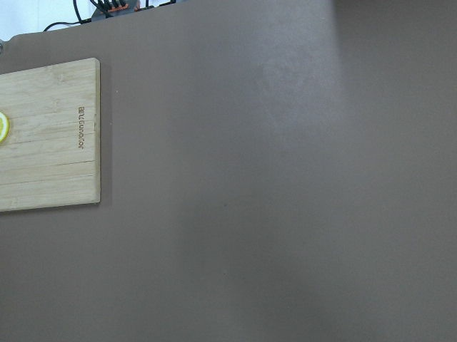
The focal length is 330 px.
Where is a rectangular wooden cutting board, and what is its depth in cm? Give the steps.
Position in the image: (50, 103)
Edge pixels: (49, 65), (49, 206)
Apparent size = 206 - 65 = 141 px
Real size ≈ 23.9 cm
Depth = focal length × real size / apparent size = 330 × 23.9 / 141 = 55.9 cm
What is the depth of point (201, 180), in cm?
49.4
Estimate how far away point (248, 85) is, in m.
0.50
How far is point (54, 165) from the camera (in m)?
0.53
